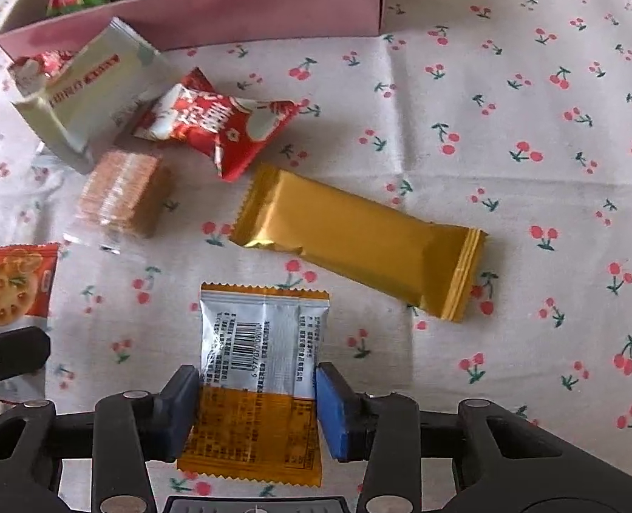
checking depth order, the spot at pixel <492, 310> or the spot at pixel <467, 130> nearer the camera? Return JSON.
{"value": "spot at pixel <492, 310>"}
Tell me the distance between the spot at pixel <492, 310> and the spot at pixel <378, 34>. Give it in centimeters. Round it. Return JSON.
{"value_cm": 16}
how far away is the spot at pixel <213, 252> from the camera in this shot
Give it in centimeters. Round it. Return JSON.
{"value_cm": 20}
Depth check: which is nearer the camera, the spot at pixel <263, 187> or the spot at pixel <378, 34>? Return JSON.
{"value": "spot at pixel <263, 187>"}
